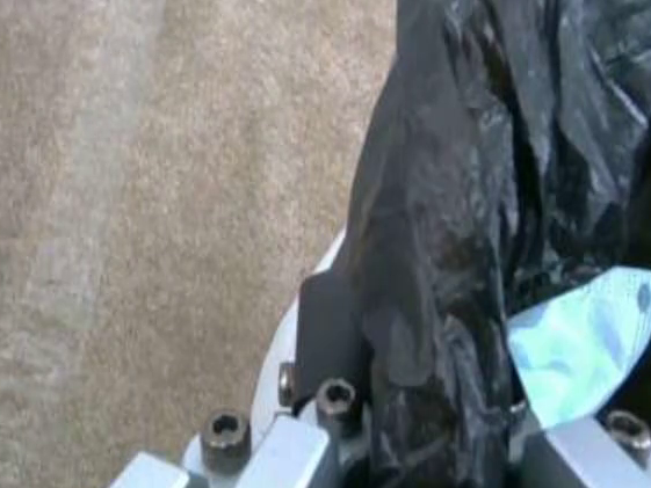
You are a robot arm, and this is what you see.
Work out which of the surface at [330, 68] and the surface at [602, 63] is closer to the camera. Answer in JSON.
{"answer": "surface at [602, 63]"}
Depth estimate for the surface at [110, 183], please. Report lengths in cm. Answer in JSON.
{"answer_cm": 46.1}
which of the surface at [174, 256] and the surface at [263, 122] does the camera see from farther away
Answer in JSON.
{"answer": "surface at [263, 122]"}
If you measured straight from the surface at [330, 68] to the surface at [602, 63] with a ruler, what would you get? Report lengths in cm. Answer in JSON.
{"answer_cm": 50.5}
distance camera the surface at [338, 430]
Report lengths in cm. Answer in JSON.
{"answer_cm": 9.9}
